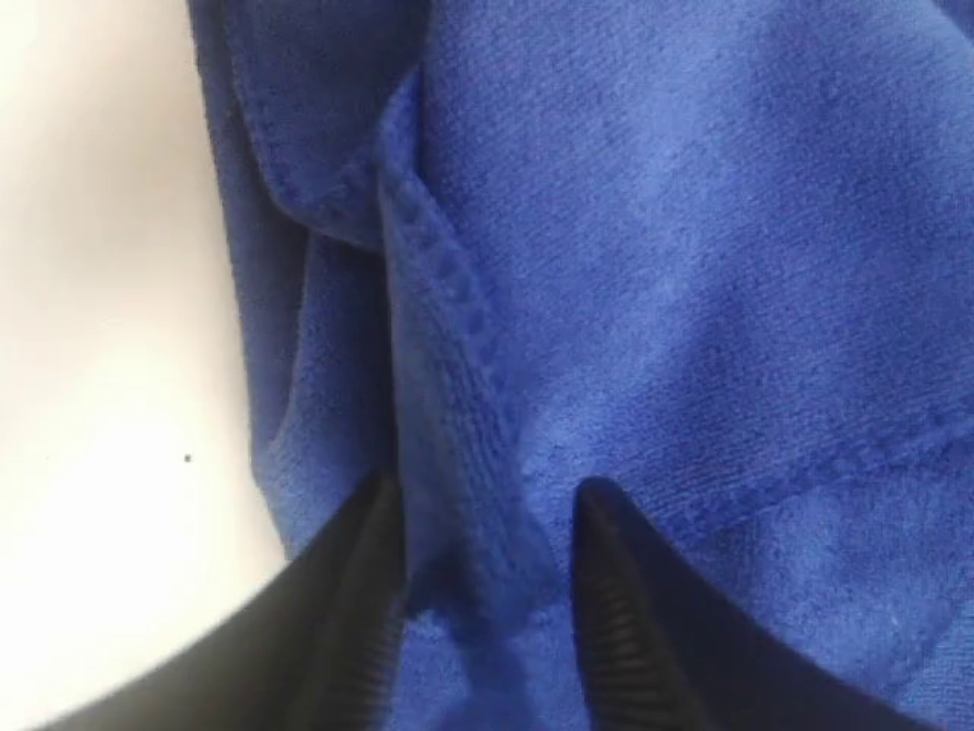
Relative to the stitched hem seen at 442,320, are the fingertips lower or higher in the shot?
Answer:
The fingertips are lower in the shot.
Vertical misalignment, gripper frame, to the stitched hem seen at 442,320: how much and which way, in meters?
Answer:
Roughly 0.037 m up.
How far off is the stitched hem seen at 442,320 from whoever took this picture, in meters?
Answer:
0.104 m from the camera.
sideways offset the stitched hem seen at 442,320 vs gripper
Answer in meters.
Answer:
0.006 m left or so.
